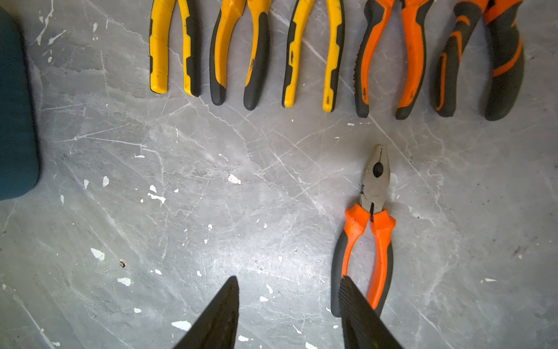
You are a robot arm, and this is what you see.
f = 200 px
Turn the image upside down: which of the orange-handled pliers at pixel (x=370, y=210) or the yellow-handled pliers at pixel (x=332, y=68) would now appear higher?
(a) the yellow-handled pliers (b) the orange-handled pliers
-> b
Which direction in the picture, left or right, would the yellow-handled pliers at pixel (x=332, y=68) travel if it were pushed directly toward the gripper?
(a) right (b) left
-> b
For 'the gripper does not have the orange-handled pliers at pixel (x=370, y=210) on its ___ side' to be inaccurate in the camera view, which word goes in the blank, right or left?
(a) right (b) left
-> a
